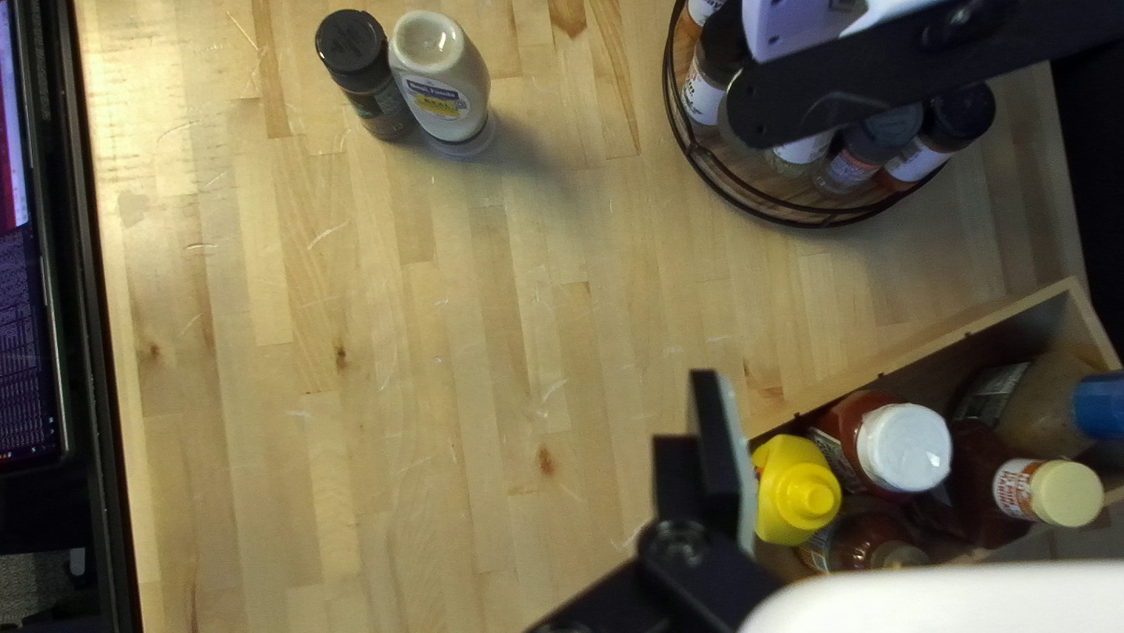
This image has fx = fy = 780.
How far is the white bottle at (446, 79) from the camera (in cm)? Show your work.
Actual size: about 5.8 cm
Opposite edges: (405, 100), (484, 61)
Size in the image = sqrt((484 - 405)^2 + (100 - 61)^2) = 88 px
Depth = focal length * actual size / size in the image = 780 * 5.8 / 88 = 51.4 cm
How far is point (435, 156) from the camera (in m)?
0.60
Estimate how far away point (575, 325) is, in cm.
60.3
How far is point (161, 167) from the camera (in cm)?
58.4
